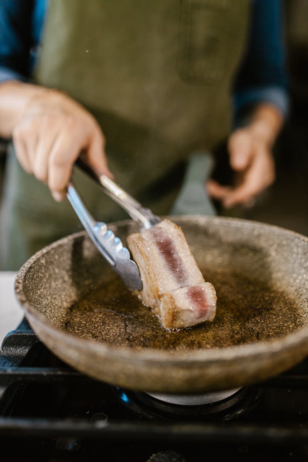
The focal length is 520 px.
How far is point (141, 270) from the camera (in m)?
0.51
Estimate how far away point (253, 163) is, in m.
0.79
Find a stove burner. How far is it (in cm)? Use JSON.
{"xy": [192, 403], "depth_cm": 45.1}
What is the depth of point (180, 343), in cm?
45.7
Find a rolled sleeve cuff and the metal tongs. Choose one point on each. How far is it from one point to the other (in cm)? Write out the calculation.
Rolled sleeve cuff: pixel (260, 97), depth: about 87.1 cm
Metal tongs: pixel (106, 235), depth: about 52.2 cm
Difference in the image plane: about 31.9 cm
Depth difference = 87.1 - 52.2 = 34.9 cm
Total distance = sqrt(difference in the image plane^2 + depth difference^2) = sqrt(31.9^2 + 34.9^2) = 47.3 cm
